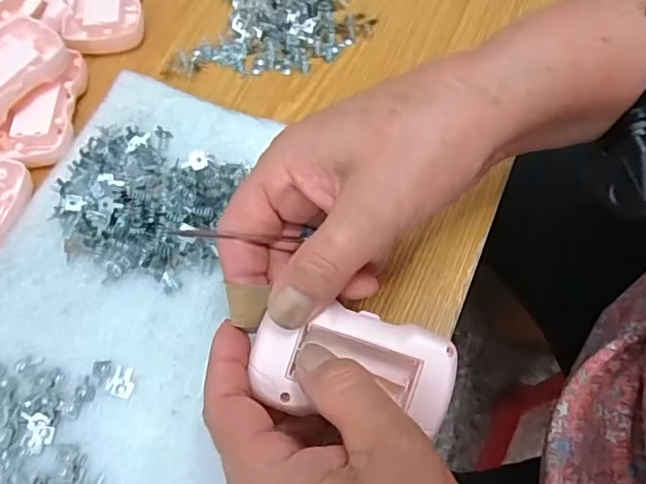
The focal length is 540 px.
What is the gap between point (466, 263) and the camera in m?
0.30

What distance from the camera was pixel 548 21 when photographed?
0.22 metres

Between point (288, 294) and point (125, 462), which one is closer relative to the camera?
point (288, 294)

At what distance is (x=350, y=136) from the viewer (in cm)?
20.6

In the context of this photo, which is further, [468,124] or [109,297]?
[109,297]

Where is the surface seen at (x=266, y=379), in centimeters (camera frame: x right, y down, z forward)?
(-2.3, 5.8, 22.1)

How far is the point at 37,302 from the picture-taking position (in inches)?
11.84

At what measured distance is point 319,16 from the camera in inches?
15.51

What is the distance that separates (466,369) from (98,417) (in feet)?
2.74

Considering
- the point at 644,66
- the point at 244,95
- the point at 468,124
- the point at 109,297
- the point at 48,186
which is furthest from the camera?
the point at 244,95

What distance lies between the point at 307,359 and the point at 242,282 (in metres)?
0.05

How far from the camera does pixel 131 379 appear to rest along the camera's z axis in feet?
0.90

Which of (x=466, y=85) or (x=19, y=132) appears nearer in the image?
(x=466, y=85)

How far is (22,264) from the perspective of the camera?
313 mm

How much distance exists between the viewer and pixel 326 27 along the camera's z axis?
0.39 metres

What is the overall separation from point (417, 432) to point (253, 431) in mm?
59

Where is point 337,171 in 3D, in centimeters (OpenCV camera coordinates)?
(0.6, -2.7, 21.1)

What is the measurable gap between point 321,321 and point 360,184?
0.06 m

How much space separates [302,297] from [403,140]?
0.07m

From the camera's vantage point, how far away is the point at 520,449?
3.114 ft

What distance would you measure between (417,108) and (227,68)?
220 mm

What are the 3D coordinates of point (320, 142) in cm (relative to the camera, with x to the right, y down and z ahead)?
(-0.1, -3.8, 21.1)

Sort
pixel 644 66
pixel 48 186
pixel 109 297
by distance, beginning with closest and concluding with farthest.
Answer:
pixel 644 66, pixel 109 297, pixel 48 186
